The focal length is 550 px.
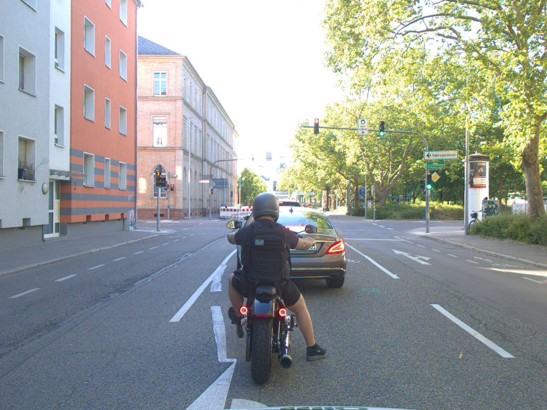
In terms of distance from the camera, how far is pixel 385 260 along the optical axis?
49.1 ft

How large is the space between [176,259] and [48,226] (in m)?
7.90

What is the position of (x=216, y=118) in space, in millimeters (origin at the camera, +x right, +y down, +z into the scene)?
(-7243, -10668, 71269)

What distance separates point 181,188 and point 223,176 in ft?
96.6

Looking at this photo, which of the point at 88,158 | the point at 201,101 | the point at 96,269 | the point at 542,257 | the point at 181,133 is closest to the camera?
the point at 96,269

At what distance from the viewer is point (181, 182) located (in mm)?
48431

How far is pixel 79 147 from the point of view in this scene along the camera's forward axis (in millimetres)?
22981

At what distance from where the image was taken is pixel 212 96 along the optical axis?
6474cm

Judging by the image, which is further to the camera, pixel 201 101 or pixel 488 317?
pixel 201 101

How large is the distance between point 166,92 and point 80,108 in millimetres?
26219

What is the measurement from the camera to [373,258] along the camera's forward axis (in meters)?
15.4

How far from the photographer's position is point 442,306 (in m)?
8.32

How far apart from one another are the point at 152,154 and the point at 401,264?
123ft

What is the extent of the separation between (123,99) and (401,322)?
24.9 m

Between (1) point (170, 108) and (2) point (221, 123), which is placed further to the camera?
(2) point (221, 123)

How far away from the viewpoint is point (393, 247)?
20.0 metres

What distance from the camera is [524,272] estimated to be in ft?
42.8

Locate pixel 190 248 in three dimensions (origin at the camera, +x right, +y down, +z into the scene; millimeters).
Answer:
(-2886, 1456, 19498)

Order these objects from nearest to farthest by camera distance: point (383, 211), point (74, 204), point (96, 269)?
point (96, 269), point (74, 204), point (383, 211)

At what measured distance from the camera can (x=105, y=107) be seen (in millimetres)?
26146

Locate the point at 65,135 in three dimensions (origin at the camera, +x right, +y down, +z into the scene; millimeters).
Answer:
(-8025, -2553, 21622)

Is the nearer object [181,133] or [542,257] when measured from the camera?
[542,257]

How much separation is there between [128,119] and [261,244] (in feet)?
87.4
